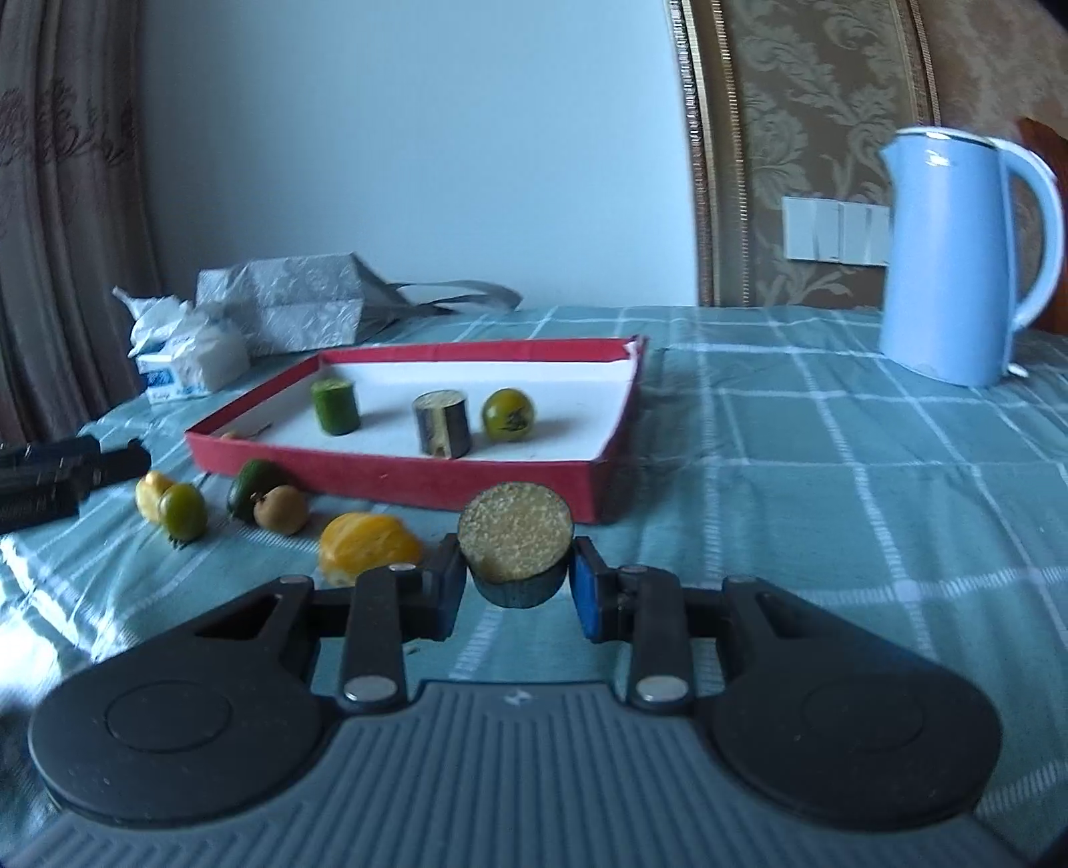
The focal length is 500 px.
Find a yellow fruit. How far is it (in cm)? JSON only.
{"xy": [358, 543], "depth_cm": 21.0}
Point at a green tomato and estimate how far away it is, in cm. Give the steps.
Location: (506, 411)
Opposite edges: (482, 414), (535, 414)
Size in pixels = 535 - 482 = 53 px
True size ~ 3.3 cm
Depth = focal length * true size / size in pixels = 500 * 3.3 / 53 = 31.1 cm
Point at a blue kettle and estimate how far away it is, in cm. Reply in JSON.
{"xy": [928, 288], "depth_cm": 31.9}
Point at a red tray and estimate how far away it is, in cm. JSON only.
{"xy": [580, 384], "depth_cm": 39.1}
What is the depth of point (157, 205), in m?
0.940
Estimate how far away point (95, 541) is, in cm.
25.7
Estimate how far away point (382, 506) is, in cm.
27.5
